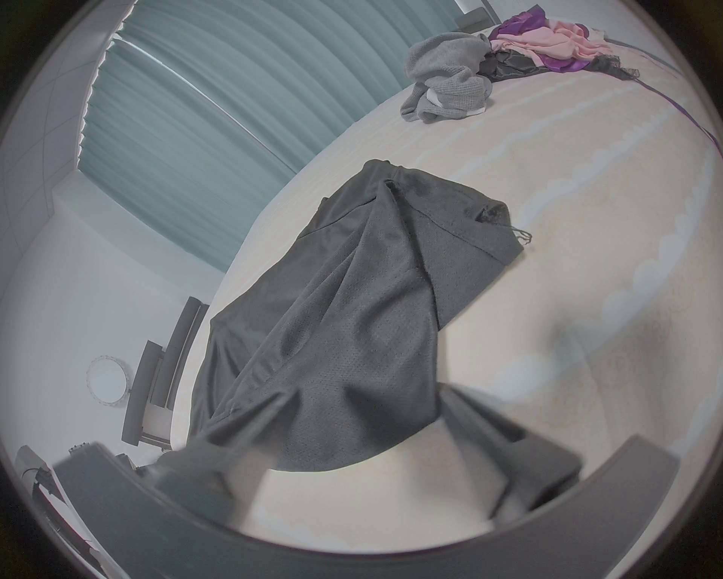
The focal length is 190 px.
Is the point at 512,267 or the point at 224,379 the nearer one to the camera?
the point at 512,267

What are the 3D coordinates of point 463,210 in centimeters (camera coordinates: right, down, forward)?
(6.9, -5.3, 11.6)

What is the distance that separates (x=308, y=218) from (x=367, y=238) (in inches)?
9.55

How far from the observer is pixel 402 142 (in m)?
0.259

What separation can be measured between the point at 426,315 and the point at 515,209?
89 millimetres

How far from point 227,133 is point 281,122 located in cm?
43.9

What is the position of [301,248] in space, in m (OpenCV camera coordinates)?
(-0.082, -0.056, 0.258)

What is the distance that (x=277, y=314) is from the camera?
0.722 feet

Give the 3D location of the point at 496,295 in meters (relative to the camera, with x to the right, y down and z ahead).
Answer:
(0.068, 0.003, 0.086)

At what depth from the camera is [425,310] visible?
0.105 m

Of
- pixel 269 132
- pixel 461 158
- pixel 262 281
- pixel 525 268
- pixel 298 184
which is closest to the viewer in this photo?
pixel 525 268

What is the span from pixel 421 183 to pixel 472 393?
163mm

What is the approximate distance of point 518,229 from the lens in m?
0.092

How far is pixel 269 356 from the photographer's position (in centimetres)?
18.0

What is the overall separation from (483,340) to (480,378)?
1.8 centimetres

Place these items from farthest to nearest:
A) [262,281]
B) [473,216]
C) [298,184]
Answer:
[298,184] → [262,281] → [473,216]

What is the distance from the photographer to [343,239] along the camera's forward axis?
0.202 m

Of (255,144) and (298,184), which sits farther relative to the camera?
(255,144)

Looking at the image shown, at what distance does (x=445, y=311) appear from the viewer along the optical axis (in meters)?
0.100

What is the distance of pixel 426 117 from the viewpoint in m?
0.231

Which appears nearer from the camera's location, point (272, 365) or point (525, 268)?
point (525, 268)

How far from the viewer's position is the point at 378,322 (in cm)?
12.9

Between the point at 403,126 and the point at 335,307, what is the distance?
14.95 inches
